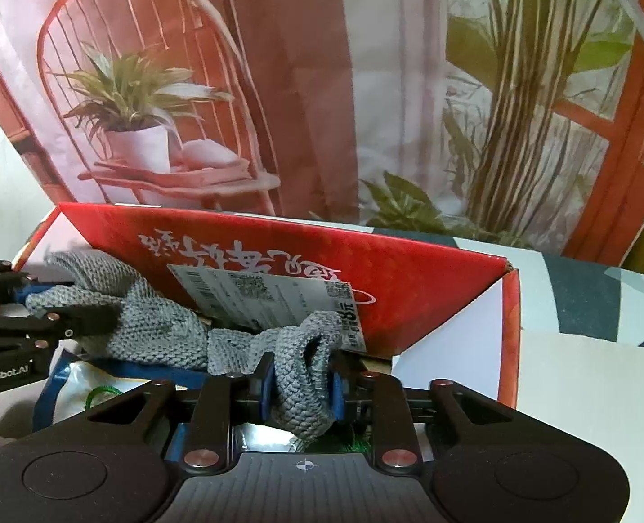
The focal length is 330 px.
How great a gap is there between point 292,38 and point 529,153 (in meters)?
0.286

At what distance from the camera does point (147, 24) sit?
0.295 meters

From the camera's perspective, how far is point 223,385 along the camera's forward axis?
0.082 m

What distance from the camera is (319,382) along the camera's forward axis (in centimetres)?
12.0

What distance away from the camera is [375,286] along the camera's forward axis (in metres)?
0.174

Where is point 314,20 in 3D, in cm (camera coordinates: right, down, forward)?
(-0.4, -24.4, 27.5)

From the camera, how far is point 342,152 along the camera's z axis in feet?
1.330

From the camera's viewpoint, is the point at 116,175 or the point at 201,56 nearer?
the point at 201,56

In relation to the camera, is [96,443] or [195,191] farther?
[195,191]

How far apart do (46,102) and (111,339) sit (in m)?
0.570

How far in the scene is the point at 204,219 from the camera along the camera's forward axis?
0.174 meters

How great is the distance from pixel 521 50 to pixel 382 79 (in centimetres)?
15.2

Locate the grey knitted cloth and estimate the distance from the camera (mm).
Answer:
(160, 331), 199 mm

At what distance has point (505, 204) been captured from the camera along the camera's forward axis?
0.378m

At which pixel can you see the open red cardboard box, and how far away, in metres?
(430, 291), 0.164 metres

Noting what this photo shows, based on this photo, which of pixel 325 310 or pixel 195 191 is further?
pixel 195 191

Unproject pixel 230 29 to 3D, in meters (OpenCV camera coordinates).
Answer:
(-0.097, -0.259, 0.296)

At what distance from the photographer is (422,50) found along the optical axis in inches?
10.75

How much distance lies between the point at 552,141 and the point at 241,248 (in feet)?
1.118
